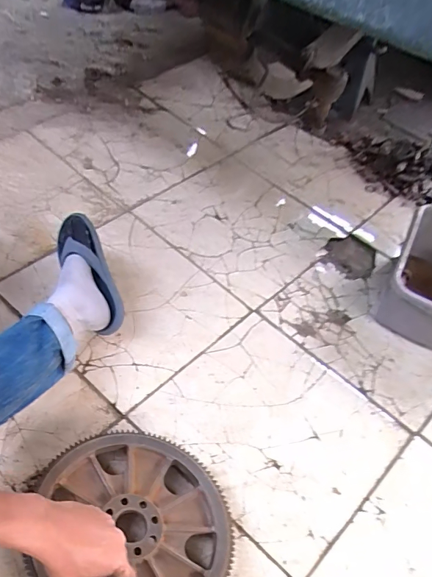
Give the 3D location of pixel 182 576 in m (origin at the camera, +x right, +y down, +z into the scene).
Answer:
(-0.040, 0.419, 0.521)

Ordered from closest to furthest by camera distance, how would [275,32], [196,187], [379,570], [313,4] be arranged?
[313,4]
[379,570]
[275,32]
[196,187]

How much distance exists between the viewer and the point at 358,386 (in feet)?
3.008

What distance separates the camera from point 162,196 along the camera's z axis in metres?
1.184

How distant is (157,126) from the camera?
4.496ft

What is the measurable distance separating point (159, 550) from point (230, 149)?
1159 millimetres

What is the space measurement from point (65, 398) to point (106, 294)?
222mm

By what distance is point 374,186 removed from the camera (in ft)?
4.549

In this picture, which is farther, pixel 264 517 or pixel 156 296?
pixel 156 296

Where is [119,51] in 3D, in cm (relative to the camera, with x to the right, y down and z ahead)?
(-33.0, -67.3, 152.5)

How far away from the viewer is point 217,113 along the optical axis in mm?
1509

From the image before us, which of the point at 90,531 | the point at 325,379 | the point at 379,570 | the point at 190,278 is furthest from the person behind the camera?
the point at 190,278

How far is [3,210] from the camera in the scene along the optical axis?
100.4cm

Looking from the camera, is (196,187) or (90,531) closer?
(90,531)

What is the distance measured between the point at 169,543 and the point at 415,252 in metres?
0.929

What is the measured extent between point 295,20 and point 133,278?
476 millimetres

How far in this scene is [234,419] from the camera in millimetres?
783

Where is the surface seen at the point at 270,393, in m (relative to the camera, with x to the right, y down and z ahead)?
(0.104, 0.218, 0.848)

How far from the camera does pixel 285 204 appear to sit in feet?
4.177

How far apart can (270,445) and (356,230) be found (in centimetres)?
68.3

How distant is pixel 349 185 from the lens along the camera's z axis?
137.6 cm

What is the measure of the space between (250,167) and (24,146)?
24.59 inches
